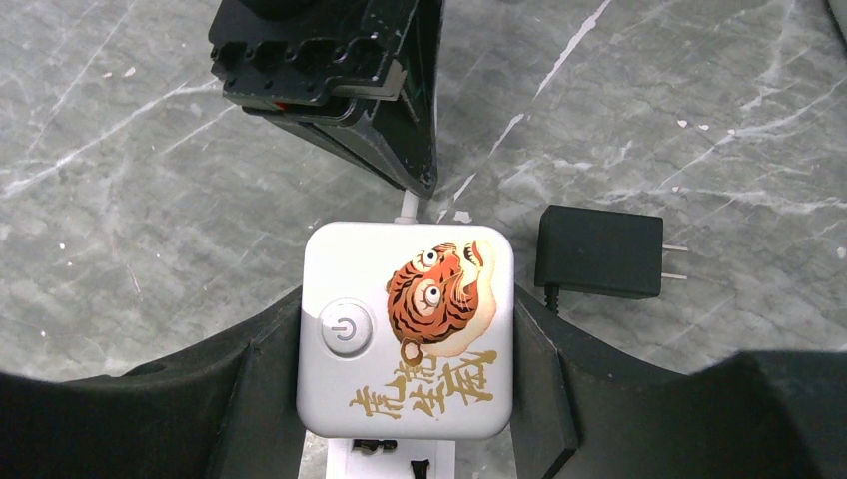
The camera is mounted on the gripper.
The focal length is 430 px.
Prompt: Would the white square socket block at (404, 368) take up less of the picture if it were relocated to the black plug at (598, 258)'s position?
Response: yes

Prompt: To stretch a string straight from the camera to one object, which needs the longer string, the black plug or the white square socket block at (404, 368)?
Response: the black plug

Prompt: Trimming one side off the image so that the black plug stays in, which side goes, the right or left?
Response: left

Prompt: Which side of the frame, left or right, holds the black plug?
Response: right

